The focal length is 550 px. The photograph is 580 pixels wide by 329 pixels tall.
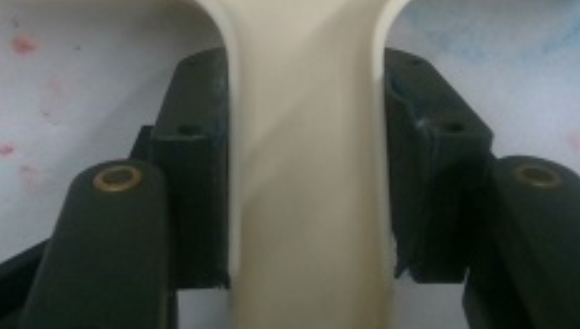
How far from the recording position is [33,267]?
67 millimetres

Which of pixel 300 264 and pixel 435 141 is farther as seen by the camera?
pixel 300 264

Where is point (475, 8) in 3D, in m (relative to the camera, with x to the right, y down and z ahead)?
(0.037, -0.031, 0.108)

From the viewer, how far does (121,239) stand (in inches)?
2.34

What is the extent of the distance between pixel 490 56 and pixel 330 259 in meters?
0.052

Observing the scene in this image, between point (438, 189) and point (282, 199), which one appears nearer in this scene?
point (438, 189)

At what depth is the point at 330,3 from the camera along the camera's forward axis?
0.328 feet

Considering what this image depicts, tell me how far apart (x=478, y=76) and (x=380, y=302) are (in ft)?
0.161

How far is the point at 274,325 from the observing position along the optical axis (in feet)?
0.331

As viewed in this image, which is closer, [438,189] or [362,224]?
[438,189]

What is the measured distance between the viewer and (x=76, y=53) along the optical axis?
108 millimetres

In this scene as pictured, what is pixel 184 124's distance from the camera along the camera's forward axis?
0.074 metres

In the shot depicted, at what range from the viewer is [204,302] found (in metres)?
0.102

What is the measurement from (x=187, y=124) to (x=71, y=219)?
0.066 ft

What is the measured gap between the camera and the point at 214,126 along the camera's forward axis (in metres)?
0.073

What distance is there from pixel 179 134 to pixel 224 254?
1.9 cm

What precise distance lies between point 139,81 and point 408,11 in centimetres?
5.4

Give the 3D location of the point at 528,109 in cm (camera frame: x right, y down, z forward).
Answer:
(4.8, -1.1, 11.2)

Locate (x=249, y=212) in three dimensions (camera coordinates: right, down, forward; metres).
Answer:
(-0.007, 0.009, 0.101)

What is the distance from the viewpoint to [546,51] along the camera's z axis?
0.111 meters

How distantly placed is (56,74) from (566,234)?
3.71 inches
